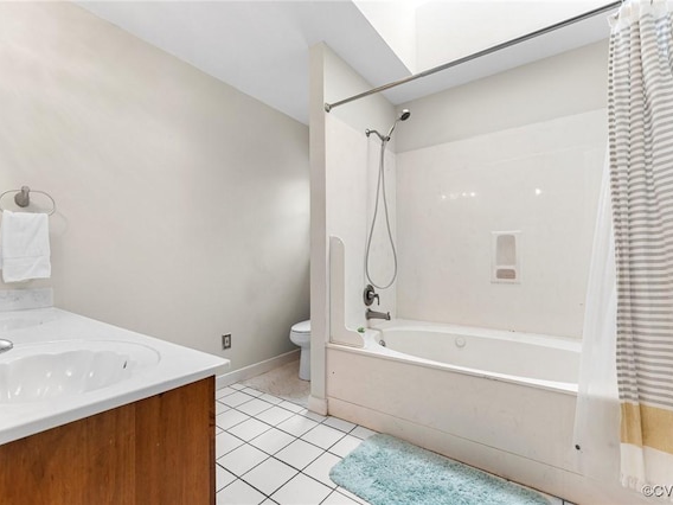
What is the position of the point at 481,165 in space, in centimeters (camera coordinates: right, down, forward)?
(110, -66, 232)

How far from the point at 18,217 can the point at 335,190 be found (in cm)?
162

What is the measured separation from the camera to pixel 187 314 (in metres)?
2.17

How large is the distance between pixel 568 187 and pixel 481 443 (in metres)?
1.65

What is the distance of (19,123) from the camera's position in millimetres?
1502

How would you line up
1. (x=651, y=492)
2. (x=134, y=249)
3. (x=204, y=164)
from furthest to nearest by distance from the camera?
(x=204, y=164) → (x=134, y=249) → (x=651, y=492)

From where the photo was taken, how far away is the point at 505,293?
222 cm

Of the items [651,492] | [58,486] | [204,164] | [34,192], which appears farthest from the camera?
[204,164]

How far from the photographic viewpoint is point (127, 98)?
1.89 meters

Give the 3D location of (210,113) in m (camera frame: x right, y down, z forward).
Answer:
(-0.96, -1.06, 2.33)

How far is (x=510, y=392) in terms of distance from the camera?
1.39 m

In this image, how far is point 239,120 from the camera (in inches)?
100

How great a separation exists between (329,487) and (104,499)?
0.98 m

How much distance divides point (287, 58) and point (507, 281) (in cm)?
222

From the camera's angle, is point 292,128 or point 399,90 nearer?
point 399,90

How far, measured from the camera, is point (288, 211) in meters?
2.99

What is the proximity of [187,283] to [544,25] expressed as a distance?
9.39 feet

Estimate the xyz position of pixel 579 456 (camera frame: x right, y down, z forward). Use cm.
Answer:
(91, 76, 115)

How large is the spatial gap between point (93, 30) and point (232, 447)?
7.97ft

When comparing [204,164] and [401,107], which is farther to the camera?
[401,107]

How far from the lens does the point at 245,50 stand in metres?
2.07

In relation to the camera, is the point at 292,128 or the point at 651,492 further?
the point at 292,128

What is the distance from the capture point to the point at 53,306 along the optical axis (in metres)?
1.59
